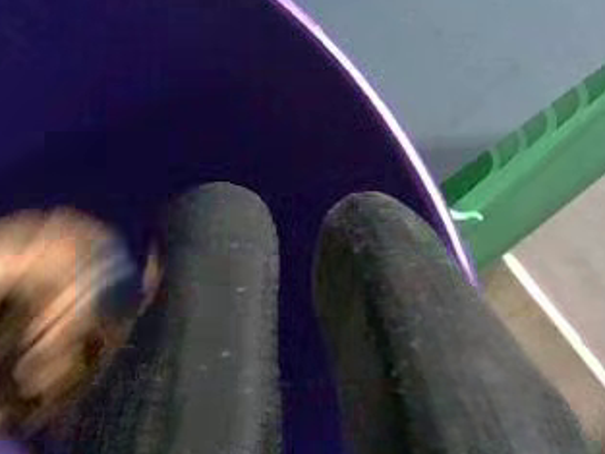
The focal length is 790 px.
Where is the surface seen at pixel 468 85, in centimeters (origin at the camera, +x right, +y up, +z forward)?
(7.8, 6.7, 37.6)

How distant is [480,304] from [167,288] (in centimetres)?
2.9

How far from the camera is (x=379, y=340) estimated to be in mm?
71

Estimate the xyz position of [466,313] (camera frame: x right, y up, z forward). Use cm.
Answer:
(1.4, -0.8, 7.2)

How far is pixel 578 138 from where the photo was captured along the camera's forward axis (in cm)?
66.5

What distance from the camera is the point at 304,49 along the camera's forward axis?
0.889 feet

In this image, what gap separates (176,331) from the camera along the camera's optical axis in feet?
0.220

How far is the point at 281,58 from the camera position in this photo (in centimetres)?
27.6

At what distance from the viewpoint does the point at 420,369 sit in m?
0.066

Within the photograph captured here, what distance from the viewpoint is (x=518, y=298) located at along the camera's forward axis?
3.763ft

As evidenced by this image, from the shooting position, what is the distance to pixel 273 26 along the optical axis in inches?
10.65

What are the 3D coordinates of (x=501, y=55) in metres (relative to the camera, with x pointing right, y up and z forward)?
(0.090, 0.079, 0.362)

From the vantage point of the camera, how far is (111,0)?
0.270 meters
